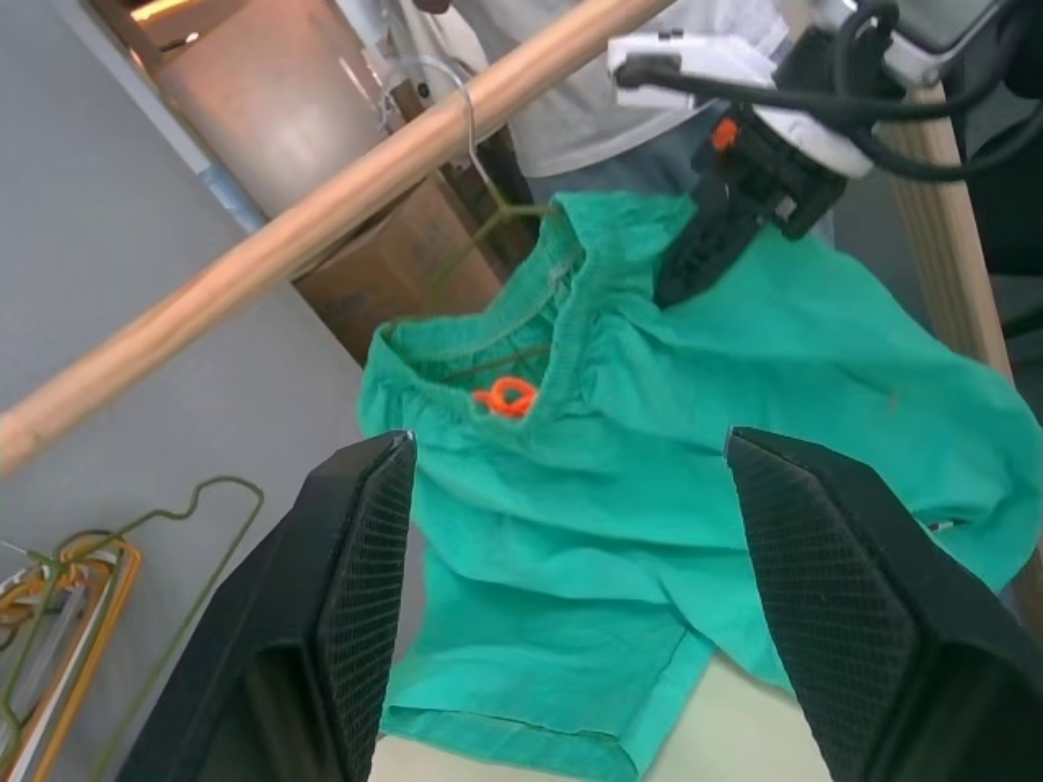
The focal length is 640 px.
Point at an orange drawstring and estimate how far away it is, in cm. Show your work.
Position in the image: (509, 396)
Edge pixels: (475, 397), (535, 397)
Size in pixels = 535 - 475 = 60 px
Physical size ~ 3.6 cm
Distance = focal length * physical size / size in pixels = 640 * 3.6 / 60 = 38.4 cm
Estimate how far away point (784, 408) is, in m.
0.346
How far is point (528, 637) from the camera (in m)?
0.397
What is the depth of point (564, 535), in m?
0.392
